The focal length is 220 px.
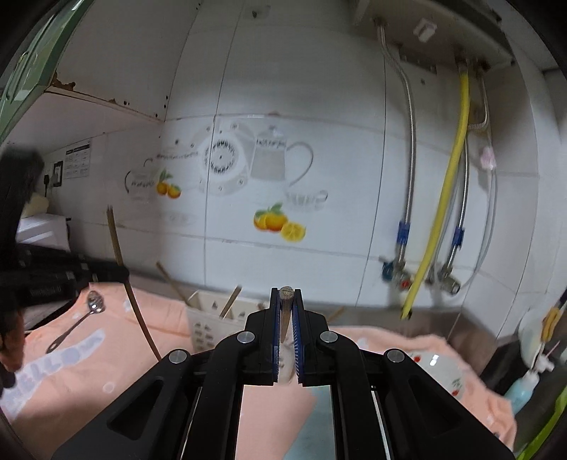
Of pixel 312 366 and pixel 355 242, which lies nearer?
pixel 312 366

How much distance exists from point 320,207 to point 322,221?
1.01 inches

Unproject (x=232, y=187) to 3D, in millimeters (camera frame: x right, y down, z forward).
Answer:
(-95, -103, 399)

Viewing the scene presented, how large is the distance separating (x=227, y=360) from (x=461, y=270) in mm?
570

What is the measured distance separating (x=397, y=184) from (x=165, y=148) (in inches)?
18.93

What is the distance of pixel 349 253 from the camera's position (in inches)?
16.30

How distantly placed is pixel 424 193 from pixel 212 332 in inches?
18.65

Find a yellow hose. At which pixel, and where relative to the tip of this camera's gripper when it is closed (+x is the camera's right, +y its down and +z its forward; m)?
(442, 201), offset (0.293, -0.108, 0.189)

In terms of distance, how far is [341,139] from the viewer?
1.189ft

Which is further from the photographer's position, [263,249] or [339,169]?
[263,249]

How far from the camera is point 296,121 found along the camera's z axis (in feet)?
1.181

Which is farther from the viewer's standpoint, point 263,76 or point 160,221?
point 160,221

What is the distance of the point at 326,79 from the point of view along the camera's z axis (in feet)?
1.091

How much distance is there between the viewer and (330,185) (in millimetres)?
386

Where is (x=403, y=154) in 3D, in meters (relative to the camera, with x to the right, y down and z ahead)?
(0.237, -0.169, 0.357)

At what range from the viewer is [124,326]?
0.398 metres

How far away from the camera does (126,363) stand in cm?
29.8

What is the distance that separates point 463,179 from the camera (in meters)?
0.321
